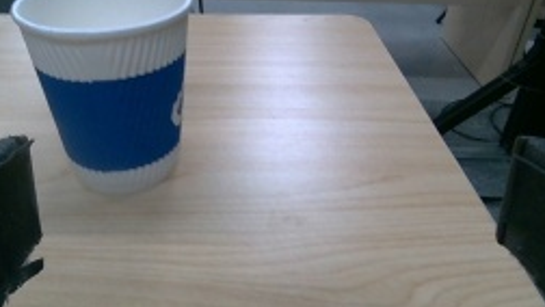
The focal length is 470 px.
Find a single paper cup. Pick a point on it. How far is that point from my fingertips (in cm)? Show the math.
Where the fingertips would meet: pixel (265, 152), depth ≈ 11.2 cm
Single paper cup: pixel (107, 83), depth ≈ 19.5 cm
Ahead = object depth − fingertip depth = 19.5 − 11.2 = 8.3 cm
Right of the fingertips ≈ -5.9 cm
Down from the fingertips ≈ -2.4 cm
Straight-line distance = √(ahead² + right² + down²) = √(8.3² + (-5.9)² + (-2.4)²) = 10.5 cm
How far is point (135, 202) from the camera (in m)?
0.23
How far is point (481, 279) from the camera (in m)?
0.19
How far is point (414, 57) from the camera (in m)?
1.95
